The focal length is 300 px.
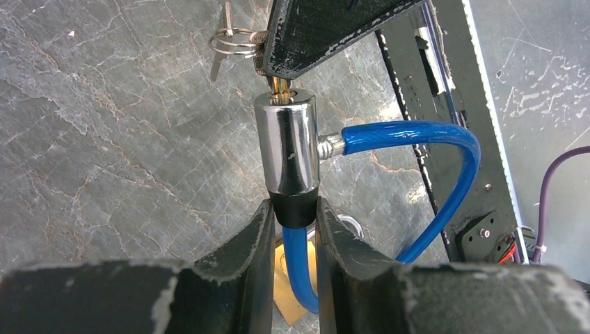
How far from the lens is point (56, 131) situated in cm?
18.5

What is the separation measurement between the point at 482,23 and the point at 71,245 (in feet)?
1.411

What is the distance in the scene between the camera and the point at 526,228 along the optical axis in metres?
0.395

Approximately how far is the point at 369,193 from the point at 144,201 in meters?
0.192

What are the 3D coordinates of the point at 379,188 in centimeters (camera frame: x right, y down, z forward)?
(7.7, 2.0, 29.2)

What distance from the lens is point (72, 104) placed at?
0.614ft

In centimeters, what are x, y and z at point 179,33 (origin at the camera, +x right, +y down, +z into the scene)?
(-8.4, -9.4, 20.9)

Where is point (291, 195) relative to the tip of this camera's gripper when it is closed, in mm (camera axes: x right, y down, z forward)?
(-1, -7, -23)

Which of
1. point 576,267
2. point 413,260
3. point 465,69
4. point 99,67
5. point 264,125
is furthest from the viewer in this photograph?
point 576,267

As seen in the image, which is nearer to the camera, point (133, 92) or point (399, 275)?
point (399, 275)

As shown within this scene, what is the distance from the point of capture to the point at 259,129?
0.385 feet

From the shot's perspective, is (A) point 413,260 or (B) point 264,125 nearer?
(B) point 264,125

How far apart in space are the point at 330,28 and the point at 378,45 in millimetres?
201

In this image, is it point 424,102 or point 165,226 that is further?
point 424,102

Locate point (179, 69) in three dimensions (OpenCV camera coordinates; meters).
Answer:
(-0.084, -0.070, 0.211)

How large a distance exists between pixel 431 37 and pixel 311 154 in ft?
0.840

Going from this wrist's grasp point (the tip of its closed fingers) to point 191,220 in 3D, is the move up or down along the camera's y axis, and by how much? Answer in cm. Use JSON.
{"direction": "down", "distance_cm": 2.0}

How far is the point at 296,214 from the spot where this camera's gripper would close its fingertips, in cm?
1.7

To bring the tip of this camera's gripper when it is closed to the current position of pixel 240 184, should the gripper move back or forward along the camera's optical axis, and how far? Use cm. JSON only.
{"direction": "forward", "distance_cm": 8.6}

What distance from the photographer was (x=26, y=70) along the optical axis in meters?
0.177

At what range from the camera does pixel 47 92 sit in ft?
0.596

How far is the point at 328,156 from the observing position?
0.130 meters

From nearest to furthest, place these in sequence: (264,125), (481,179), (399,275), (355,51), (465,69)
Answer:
1. (399,275)
2. (264,125)
3. (355,51)
4. (465,69)
5. (481,179)

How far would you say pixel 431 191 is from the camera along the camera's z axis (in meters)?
0.321

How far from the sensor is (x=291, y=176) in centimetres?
12.2

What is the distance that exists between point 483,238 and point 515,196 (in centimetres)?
7.4
